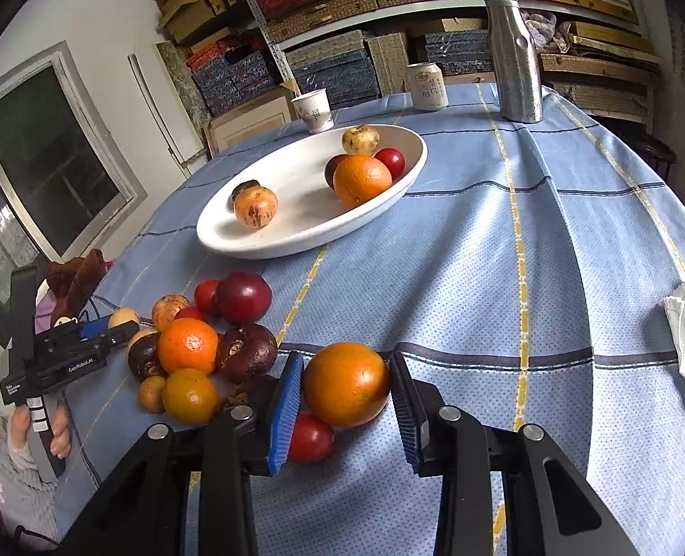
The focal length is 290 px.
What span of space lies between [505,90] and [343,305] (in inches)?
15.36

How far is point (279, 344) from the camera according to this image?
0.595ft

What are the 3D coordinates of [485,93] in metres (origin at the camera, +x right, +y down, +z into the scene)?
(0.280, -0.367, 0.427)

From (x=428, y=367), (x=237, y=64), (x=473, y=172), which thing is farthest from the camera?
(x=237, y=64)

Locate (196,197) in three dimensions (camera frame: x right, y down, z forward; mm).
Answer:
(-286, -159, 496)

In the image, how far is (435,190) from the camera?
245 millimetres

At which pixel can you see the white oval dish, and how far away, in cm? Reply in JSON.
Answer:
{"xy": [261, 249], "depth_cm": 20.0}

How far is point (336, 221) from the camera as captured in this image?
0.19 metres

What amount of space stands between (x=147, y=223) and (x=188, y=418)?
1.838 ft

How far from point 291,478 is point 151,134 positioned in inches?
67.39

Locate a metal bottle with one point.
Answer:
[515, 59]

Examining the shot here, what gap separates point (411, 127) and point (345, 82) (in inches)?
41.86

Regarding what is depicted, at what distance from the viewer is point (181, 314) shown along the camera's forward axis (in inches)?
7.82

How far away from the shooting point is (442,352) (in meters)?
0.14

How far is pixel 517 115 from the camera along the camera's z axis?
308mm

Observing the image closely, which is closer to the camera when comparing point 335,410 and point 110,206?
point 335,410

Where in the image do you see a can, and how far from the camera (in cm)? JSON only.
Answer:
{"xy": [426, 86], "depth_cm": 39.0}

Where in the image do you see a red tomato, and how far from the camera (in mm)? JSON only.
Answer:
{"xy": [310, 437], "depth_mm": 102}

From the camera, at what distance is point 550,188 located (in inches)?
7.12

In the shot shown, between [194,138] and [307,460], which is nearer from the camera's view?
[307,460]

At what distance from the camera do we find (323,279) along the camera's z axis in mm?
211
